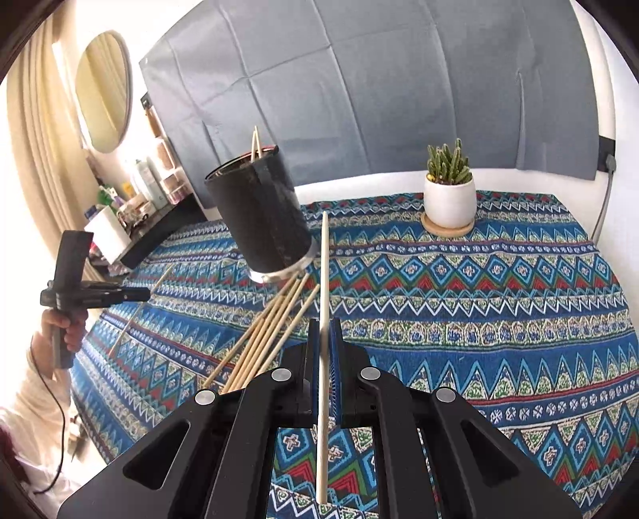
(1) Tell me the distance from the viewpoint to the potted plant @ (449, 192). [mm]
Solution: Its depth is about 263 mm.
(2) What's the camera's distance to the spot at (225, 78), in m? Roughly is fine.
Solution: Roughly 0.44 m.
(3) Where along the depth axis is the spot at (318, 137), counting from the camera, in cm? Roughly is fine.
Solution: The depth is 49 cm.
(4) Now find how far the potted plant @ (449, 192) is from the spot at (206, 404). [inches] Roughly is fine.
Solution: I get 12 in.
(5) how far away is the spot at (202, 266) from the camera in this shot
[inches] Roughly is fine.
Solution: 18 in from the camera.
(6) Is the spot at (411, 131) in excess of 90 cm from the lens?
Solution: no
